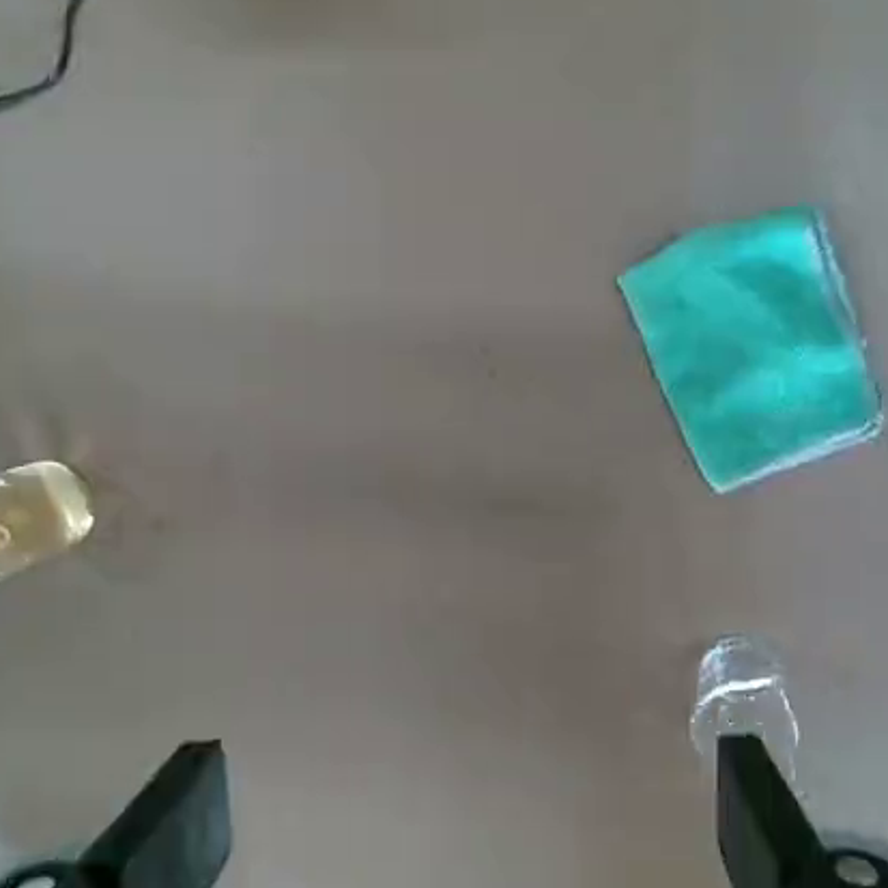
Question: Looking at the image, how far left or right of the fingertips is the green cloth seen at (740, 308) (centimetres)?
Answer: 12.9 centimetres to the right.

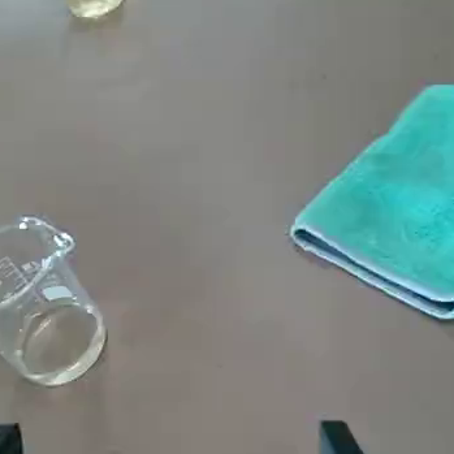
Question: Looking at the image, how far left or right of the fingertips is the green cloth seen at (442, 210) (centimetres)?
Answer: 13.4 centimetres to the right.

